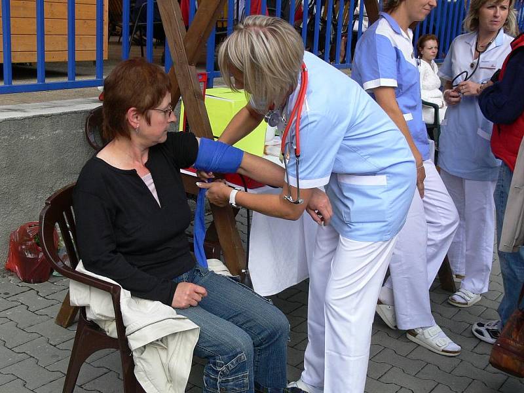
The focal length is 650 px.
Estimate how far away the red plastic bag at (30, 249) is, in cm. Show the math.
Edges: (30, 221), (30, 283)
Physical span ≈ 35.4 cm
Apparent span = 283 − 221 = 62 px
Depth = focal length × physical span ÷ apparent span = 650 × 35.4 ÷ 62 = 371.1 cm
